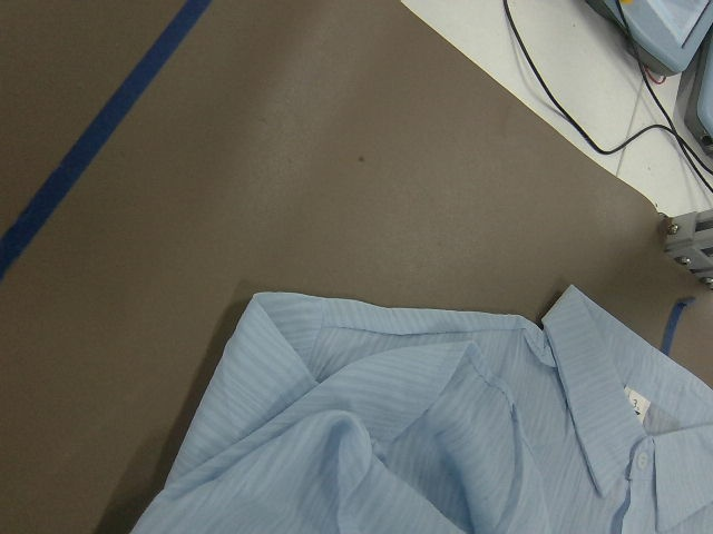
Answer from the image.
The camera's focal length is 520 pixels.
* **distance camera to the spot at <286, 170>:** 11.3 inches
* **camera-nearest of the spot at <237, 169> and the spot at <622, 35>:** the spot at <237, 169>
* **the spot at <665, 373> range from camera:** 15.2 inches
